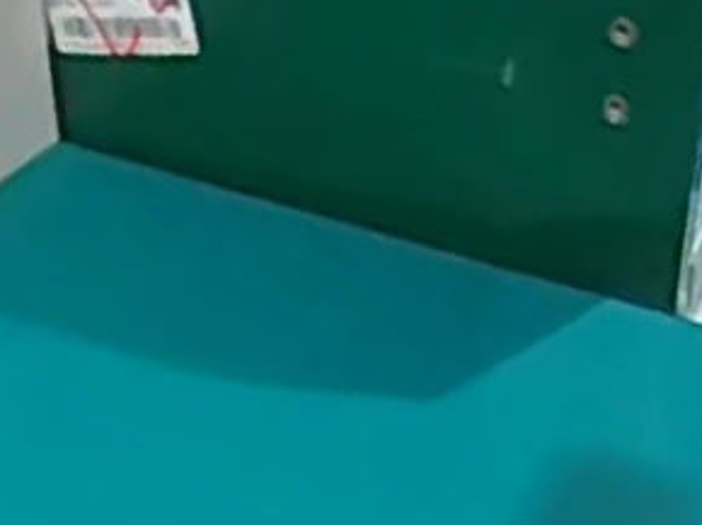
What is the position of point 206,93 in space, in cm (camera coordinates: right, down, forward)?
(-6.5, -7.7, 74.8)

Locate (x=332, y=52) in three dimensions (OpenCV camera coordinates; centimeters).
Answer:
(-0.7, -9.1, 70.4)

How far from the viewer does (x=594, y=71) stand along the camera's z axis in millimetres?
669

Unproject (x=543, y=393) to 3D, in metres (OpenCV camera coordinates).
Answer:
(0.075, 0.051, 0.624)

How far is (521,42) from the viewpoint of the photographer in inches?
26.01

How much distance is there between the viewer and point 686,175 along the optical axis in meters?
0.709

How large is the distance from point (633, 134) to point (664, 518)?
172 mm

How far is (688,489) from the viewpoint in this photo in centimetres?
61.3

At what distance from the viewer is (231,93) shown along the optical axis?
2.443ft

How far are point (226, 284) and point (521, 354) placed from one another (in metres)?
0.129

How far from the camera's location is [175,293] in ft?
2.212

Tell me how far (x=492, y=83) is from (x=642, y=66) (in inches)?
2.50

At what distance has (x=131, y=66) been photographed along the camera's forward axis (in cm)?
75.6

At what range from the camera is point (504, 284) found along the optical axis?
67.5 cm

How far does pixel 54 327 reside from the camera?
2.158 ft

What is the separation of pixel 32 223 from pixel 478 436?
0.743 ft

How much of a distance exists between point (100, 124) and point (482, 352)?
0.236m
